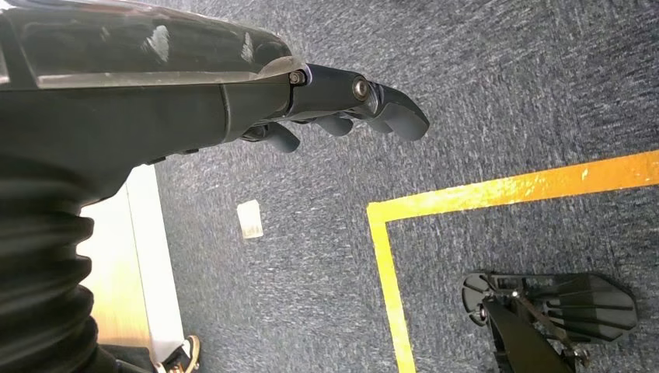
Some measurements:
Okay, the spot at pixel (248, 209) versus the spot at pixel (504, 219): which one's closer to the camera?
Closer: the spot at pixel (504, 219)
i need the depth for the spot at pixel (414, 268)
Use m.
Somewhere near 0.739 metres.
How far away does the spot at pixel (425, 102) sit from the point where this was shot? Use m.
I'd estimate 0.687 metres.
